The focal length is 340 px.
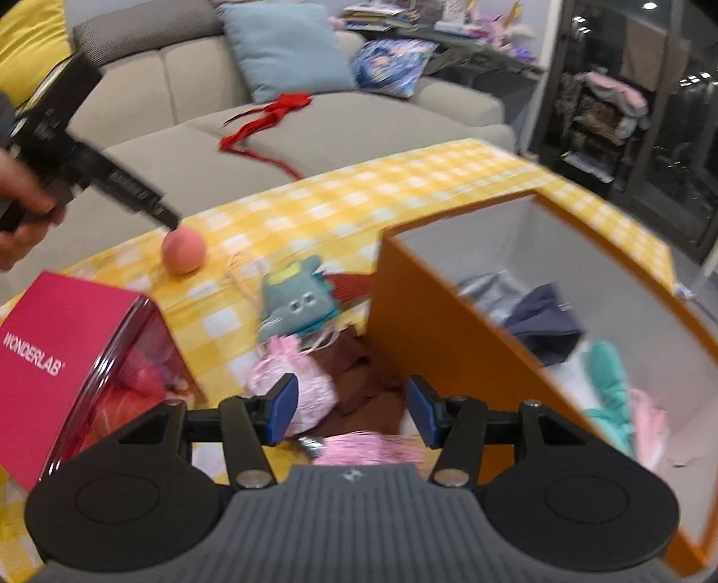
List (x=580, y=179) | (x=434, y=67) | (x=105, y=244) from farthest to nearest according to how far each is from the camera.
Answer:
1. (x=580, y=179)
2. (x=434, y=67)
3. (x=105, y=244)

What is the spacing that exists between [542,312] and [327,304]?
0.176m

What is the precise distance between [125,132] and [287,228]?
75.6 centimetres

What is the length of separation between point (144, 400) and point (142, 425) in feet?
0.303

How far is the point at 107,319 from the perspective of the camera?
0.124 meters

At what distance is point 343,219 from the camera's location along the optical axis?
41.4 centimetres

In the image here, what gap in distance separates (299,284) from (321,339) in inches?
2.00

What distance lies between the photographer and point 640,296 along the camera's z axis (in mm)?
224

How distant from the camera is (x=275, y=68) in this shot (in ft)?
2.709

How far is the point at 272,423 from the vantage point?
3.80 inches

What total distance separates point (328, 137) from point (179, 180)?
322 millimetres

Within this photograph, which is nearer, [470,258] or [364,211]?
[470,258]

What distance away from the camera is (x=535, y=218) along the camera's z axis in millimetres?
301

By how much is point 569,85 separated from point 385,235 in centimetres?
246.4

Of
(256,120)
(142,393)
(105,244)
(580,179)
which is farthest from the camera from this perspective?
(580,179)

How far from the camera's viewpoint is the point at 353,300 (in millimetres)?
301

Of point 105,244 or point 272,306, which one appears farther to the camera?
point 105,244

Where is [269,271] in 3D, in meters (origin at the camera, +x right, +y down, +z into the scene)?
(-0.085, -0.031, 0.334)

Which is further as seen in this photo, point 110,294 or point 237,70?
point 237,70

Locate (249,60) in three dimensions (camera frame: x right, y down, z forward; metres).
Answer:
(-0.321, -0.746, 0.802)

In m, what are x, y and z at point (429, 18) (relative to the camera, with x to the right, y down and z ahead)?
(0.406, -1.521, 1.282)

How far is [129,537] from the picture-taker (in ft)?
0.119

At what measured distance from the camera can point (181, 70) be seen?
2.424 feet
